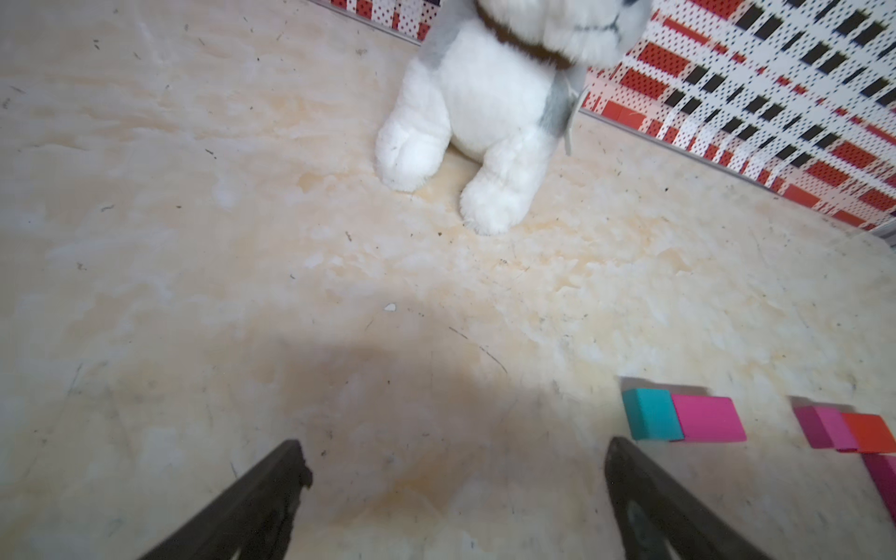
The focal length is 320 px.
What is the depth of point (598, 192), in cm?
34.0
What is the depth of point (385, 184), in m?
0.254
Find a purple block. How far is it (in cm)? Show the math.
Position in the image: (707, 415)
Edge pixels: (708, 442), (710, 397)
Apparent span = sqrt((710 - 708)**2 + (442 - 397)**2) = 45 px
Physical span ~ 3.1 cm
Distance from the camera = focal length * physical span / apparent span = 320 * 3.1 / 45 = 22.0 cm
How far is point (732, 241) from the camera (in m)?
0.378
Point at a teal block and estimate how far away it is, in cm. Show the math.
Position in the image: (651, 415)
Edge pixels: (628, 422), (675, 409)
Apparent span = sqrt((675 - 628)**2 + (422 - 409)**2) = 49 px
Physical span ~ 3.3 cm
Distance from the camera = focal length * physical span / apparent span = 320 * 3.3 / 49 = 21.6 cm
